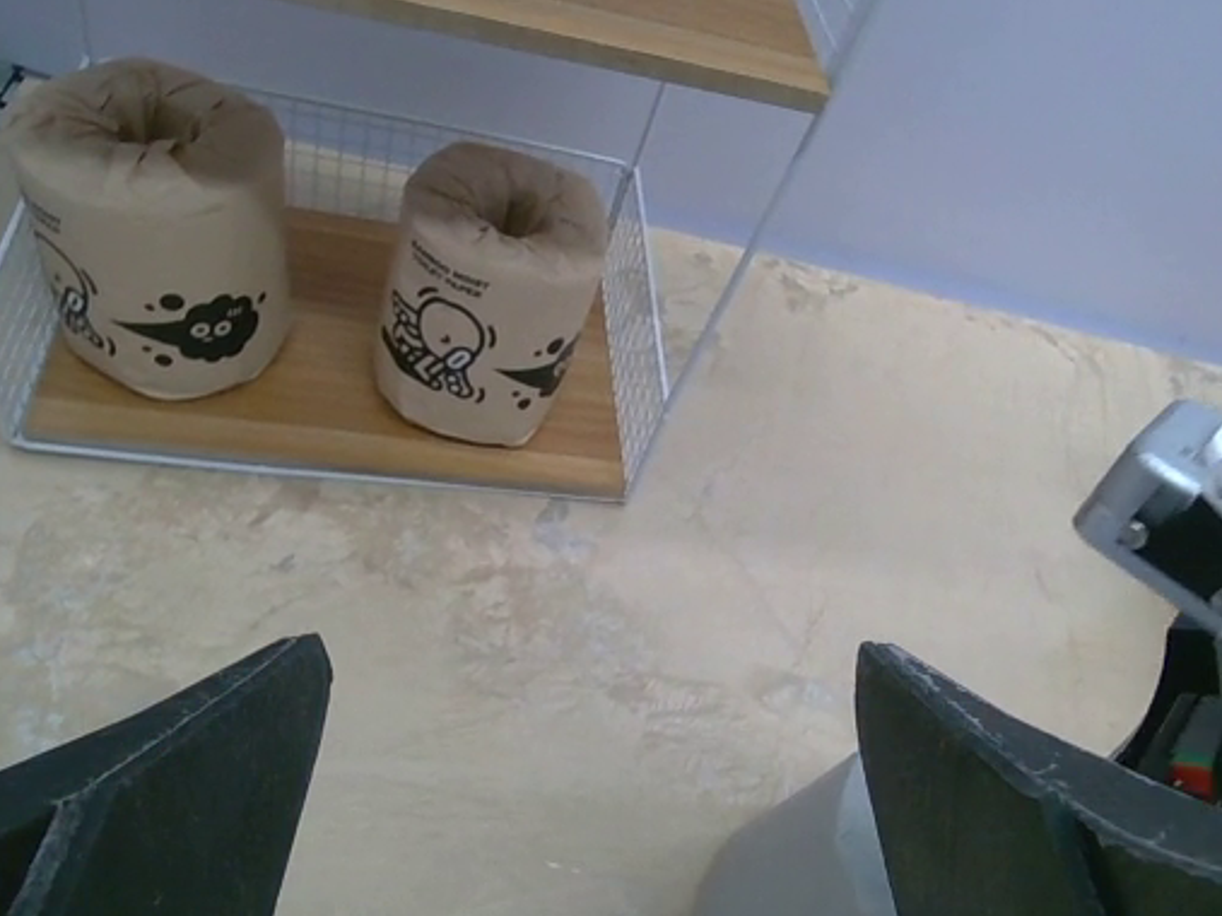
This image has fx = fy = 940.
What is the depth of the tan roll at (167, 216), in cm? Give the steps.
Real size ≈ 14.7 cm
Edge pixels: (121, 61), (219, 389)
Apparent size = √((219 − 121)² + (389 − 61)²) = 342 px
Distance from the camera = focal length × real size ÷ apparent size = 940 × 14.7 ÷ 342 = 40.4 cm
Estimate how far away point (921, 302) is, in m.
0.720
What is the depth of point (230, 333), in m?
0.436
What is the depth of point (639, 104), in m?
0.618
